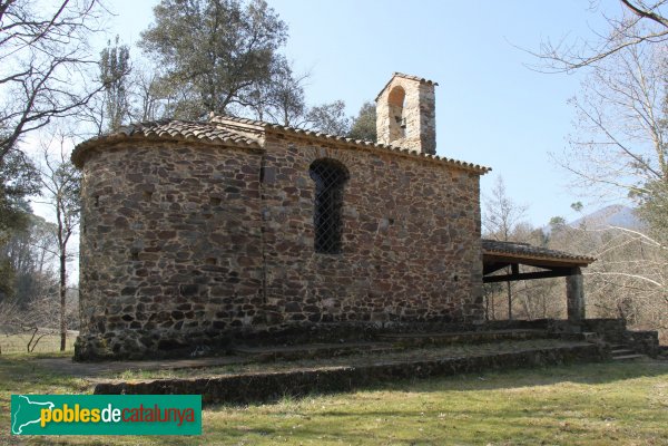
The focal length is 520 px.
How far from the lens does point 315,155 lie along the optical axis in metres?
11.2

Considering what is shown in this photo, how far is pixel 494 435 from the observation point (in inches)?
212

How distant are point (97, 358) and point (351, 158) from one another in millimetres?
6453

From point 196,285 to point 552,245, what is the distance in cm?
3692

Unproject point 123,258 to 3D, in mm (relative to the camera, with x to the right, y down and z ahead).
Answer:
(-3756, 624, 9312)

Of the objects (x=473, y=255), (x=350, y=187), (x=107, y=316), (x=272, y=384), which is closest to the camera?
(x=272, y=384)

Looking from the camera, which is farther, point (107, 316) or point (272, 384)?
point (107, 316)

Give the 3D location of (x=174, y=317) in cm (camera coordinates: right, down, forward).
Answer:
(-287, 169, 938)

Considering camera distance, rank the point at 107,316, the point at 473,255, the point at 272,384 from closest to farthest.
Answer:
1. the point at 272,384
2. the point at 107,316
3. the point at 473,255

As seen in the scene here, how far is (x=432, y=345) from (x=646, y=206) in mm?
9404

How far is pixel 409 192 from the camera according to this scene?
12.6 m

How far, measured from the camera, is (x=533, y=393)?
773 centimetres

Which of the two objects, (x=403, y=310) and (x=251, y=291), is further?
(x=403, y=310)

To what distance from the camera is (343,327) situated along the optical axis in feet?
36.0

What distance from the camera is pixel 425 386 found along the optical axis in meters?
7.92

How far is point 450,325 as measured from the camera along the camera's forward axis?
42.3 ft

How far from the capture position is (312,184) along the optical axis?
1108 cm

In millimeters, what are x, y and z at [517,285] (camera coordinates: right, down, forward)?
(11424, 3924, 32625)

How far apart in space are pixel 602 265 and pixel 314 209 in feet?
53.9

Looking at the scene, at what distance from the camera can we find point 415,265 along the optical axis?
12.5 metres

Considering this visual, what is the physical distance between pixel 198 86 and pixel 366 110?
9.67 m

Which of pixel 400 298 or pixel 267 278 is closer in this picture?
pixel 267 278

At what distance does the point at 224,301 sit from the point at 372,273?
352cm
